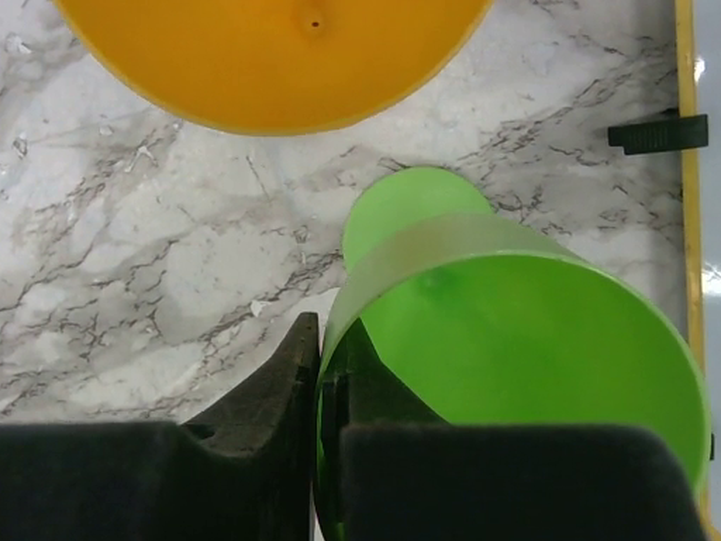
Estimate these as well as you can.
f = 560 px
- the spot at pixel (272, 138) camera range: 25.5 centimeters
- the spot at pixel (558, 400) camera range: 15.5 centimeters
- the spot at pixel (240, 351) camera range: 28.1 centimeters
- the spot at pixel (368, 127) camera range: 25.5 centimeters
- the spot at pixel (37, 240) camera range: 26.4 centimeters
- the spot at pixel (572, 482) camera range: 3.3 centimeters
